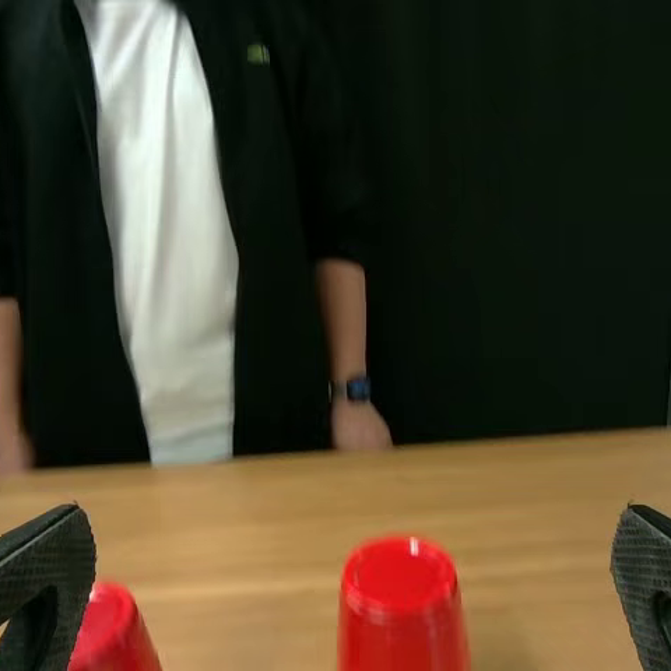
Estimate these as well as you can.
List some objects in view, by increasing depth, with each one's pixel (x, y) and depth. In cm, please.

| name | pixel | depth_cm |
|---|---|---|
| red plastic cup | [112, 635] | 26.0 |
| red plastic cup | [400, 610] | 26.8 |
| dark wristwatch | [357, 389] | 73.1 |

